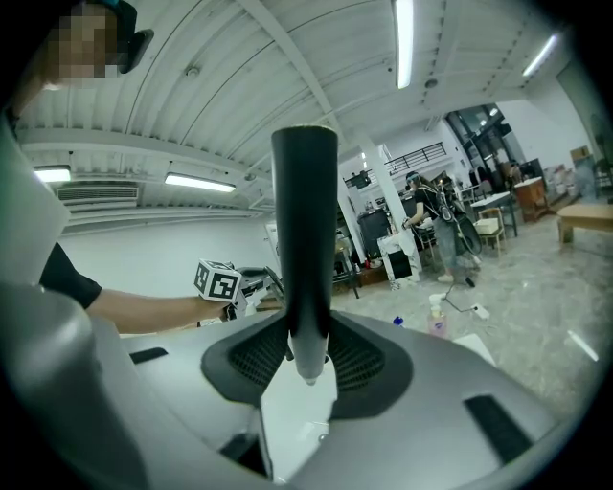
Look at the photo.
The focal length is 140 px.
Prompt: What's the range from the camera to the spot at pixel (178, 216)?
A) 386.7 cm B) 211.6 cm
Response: B

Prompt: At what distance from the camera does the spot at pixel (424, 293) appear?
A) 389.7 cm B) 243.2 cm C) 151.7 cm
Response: C

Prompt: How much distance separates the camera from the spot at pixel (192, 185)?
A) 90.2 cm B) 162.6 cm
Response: B

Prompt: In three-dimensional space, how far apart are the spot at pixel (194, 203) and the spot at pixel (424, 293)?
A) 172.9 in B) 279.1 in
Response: A

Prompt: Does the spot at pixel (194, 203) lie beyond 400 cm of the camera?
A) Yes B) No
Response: B

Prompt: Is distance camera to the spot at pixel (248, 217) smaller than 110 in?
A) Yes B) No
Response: B

